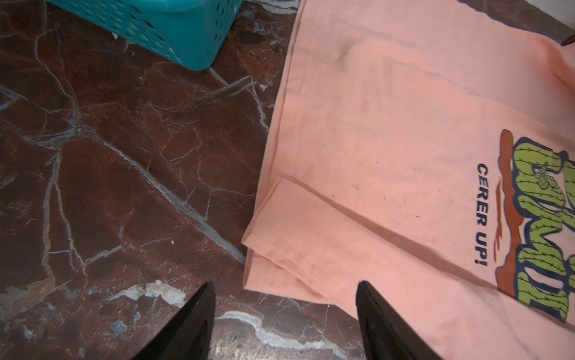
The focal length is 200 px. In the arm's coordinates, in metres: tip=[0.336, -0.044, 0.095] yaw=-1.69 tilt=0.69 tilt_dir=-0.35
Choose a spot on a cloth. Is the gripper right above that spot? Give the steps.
Cloth: at (416, 188)
Going straight down, the gripper lands at: (266, 262)
Error right in the picture ≈ 0.154 m
Error up in the picture ≈ 0.064 m
Picture right, in the arm's axes = (cos(yaw), sin(yaw)) = (cos(-1.69), sin(-1.69)) = (-0.119, -0.993)
Picture up, in the arm's axes = (-sin(yaw), cos(yaw)) = (0.993, -0.119)
Move = error right × picture right + error up × picture up = 0.154 × (-0.119, -0.993) + 0.064 × (0.993, -0.119) = (0.045, -0.161) m
Goal = tip + move = (0.336, -0.044) + (0.045, -0.161) = (0.381, -0.205) m
Length of the move = √(0.045² + (-0.161)²) = 0.167 m
Lined up (within 0.02 m)? 0.167 ≥ 0.02, so no
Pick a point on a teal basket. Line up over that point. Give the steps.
Teal basket: at (180, 29)
Going straight down, the gripper lands at: (266, 262)
Error right in the picture ≈ -0.065 m
Error up in the picture ≈ 0.143 m
Picture right, in the arm's axes = (cos(yaw), sin(yaw)) = (cos(-1.69), sin(-1.69)) = (-0.119, -0.993)
Picture up, in the arm's axes = (-sin(yaw), cos(yaw)) = (0.993, -0.119)
Move = error right × picture right + error up × picture up = -0.065 × (-0.119, -0.993) + 0.143 × (0.993, -0.119) = (0.150, 0.048) m
Goal = tip + move = (0.336, -0.044) + (0.150, 0.048) = (0.486, 0.004) m
Length of the move = √(0.150² + 0.048²) = 0.157 m
Lined up already (within 0.02 m)? 0.157 ≥ 0.02, so no
